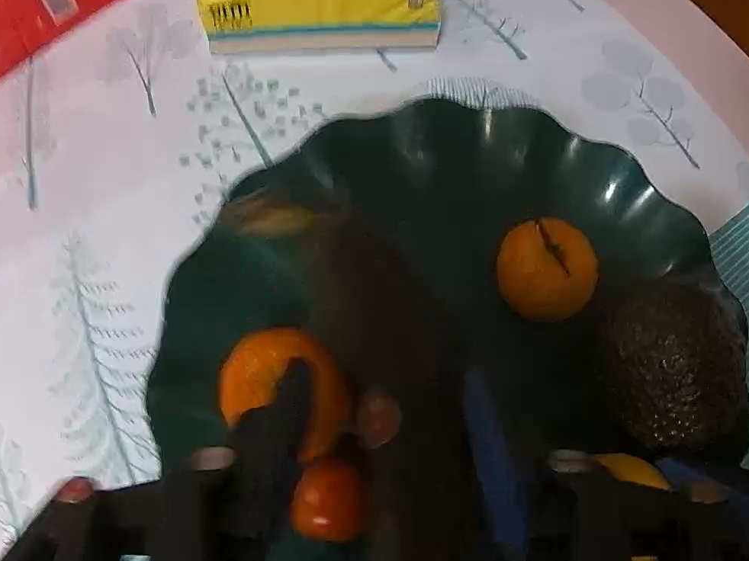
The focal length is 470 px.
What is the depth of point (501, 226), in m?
0.195
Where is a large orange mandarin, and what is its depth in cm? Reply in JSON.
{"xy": [545, 261], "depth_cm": 15.6}
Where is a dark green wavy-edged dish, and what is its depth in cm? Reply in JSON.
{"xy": [439, 175], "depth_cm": 20.1}
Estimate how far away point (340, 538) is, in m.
0.135
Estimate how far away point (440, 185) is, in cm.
20.1
